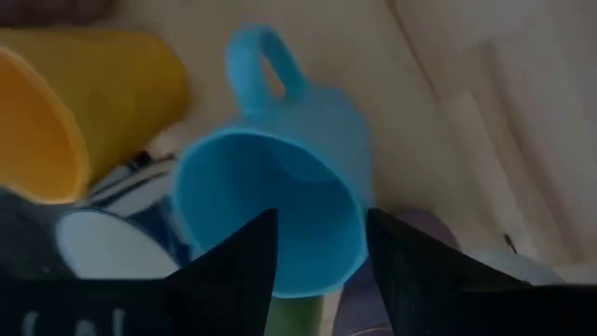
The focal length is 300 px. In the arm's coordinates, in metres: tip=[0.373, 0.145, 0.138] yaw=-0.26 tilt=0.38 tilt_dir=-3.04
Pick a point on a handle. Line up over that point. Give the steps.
Handle: at (256, 69)
Where the gripper would land: (370, 133)
Offset right in the image ≈ -0.033 m
Offset up in the image ≈ 0.050 m
Image right, in the arm's axes = (cos(yaw), sin(yaw)) = (cos(-0.26), sin(-0.26)) = (0.966, -0.257)
Image up, in the arm's axes = (-sin(yaw), cos(yaw)) = (0.257, 0.966)
Move = offset right × image right + offset up × image up = -0.033 × (0.966, -0.257) + 0.050 × (0.257, 0.966) = (-0.019, 0.057) m
Goal = tip + move = (0.373, 0.145) + (-0.019, 0.057) = (0.354, 0.202) m
Distance to move = √((-0.019)² + 0.057²) = 0.060 m
Already lined up (within 0.02 m)? 0.060 ≥ 0.02, so no
